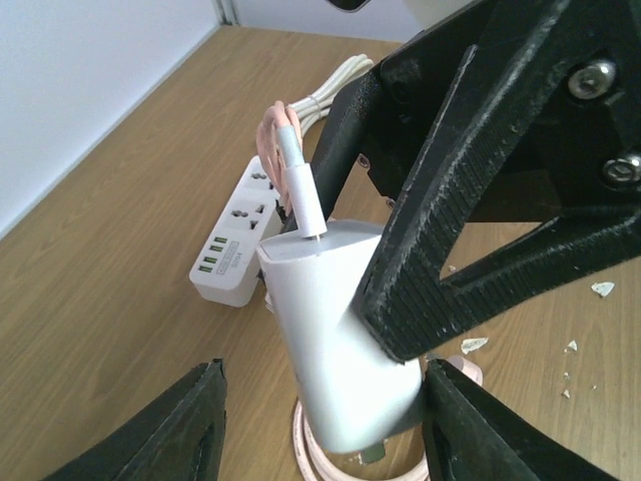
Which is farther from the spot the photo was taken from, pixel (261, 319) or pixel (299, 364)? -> I'd go with pixel (261, 319).
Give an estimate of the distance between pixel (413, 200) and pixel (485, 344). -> About 270 millimetres apart.
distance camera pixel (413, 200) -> It's roughly 73 millimetres from the lens.
